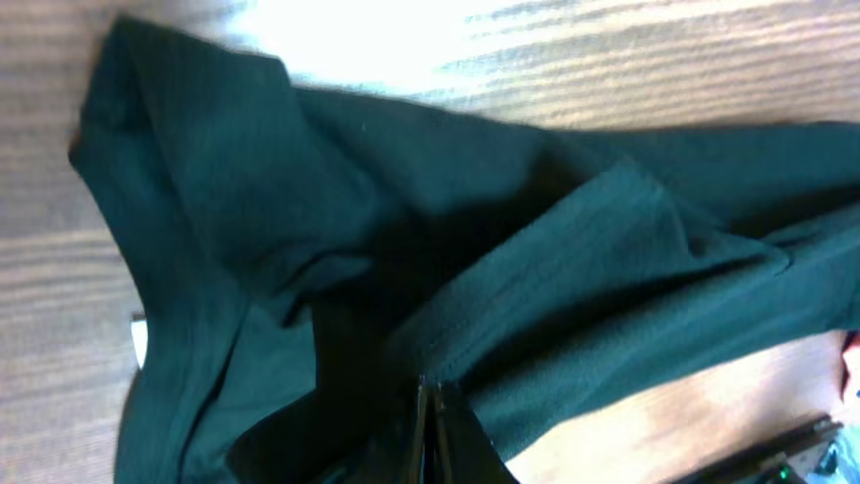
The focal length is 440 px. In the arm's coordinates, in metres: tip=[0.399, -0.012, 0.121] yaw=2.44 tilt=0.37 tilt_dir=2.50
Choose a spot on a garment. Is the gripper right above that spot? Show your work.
Garment: pixel (371, 241)
Spot straight below the gripper: (332, 212)
Error right in the picture: about 0.018 m
Error up in the picture: about -0.016 m
Picture right, in the arm's axes = (cos(yaw), sin(yaw)) = (cos(2.44), sin(2.44)) = (-0.764, 0.645)
Picture up, in the arm's axes = (-sin(yaw), cos(yaw)) = (-0.645, -0.764)
Move = error right * picture right + error up * picture up = 0.018 * (-0.764, 0.645) + (-0.016) * (-0.645, -0.764) = (-0.003, 0.024) m
Goal = tip + move = (0.399, -0.012) + (-0.003, 0.024) = (0.396, 0.012) m
Distance to move = sqrt((-0.003)^2 + 0.024^2) = 0.024 m
Lined up (within 0.02 m)? 0.024 >= 0.02, so no
